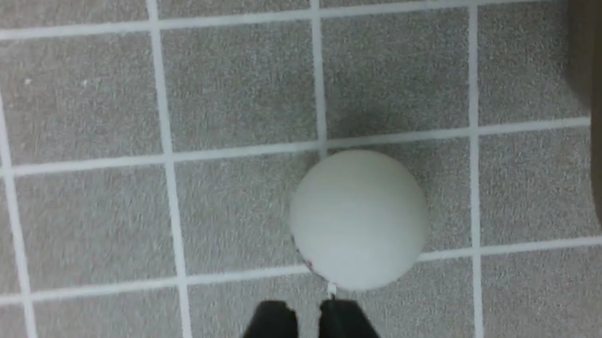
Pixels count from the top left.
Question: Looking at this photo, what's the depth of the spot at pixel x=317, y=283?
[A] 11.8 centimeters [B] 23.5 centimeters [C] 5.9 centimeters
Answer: [B]

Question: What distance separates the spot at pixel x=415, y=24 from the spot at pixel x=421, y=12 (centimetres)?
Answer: 0.4 centimeters.

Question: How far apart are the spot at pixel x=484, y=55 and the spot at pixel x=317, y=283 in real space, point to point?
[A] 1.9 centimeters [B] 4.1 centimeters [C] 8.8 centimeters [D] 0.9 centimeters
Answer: [C]

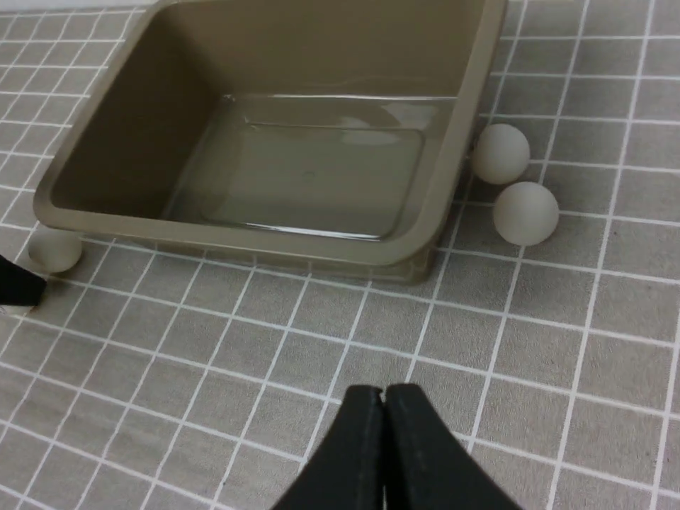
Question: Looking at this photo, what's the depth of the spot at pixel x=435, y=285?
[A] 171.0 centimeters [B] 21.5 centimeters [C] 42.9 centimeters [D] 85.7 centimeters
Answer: [C]

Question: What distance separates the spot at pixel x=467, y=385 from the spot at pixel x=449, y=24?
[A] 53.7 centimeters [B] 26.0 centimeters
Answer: [B]

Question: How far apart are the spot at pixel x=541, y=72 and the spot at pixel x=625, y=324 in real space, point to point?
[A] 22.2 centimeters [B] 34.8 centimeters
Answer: [A]

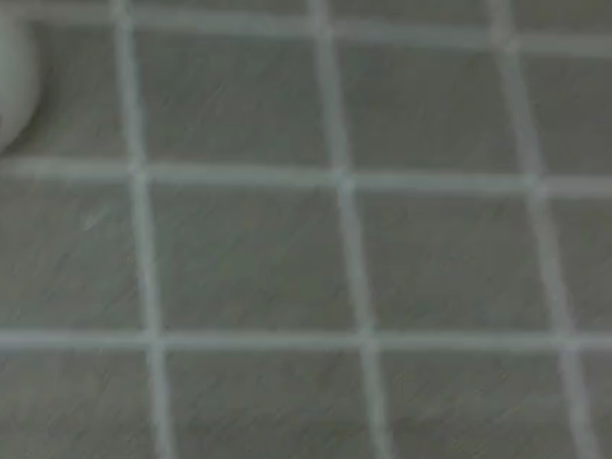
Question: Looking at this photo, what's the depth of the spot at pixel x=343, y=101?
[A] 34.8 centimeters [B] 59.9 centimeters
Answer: [A]

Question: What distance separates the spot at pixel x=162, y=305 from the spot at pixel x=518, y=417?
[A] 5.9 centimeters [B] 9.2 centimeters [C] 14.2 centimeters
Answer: [B]

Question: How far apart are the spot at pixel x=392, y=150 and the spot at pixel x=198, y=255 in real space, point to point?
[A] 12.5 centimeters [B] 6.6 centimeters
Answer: [B]

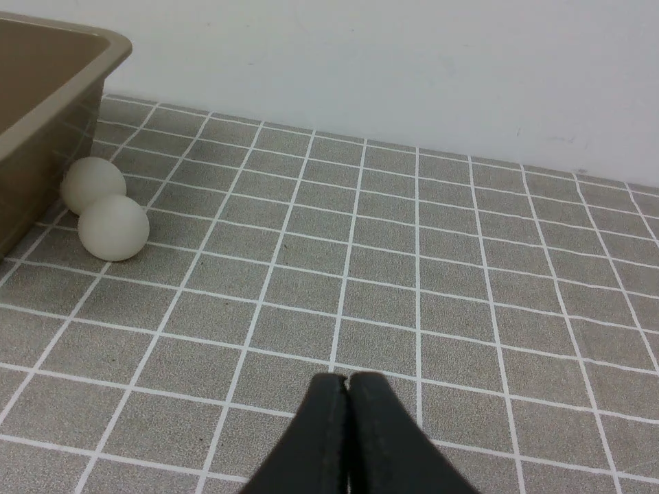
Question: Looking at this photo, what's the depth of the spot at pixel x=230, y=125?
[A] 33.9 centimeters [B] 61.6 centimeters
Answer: [B]

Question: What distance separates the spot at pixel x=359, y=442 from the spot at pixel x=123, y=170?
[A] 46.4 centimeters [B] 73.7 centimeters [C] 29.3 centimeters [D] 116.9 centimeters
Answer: [A]

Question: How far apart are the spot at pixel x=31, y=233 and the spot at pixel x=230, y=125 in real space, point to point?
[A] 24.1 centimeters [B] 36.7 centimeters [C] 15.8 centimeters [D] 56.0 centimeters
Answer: [A]

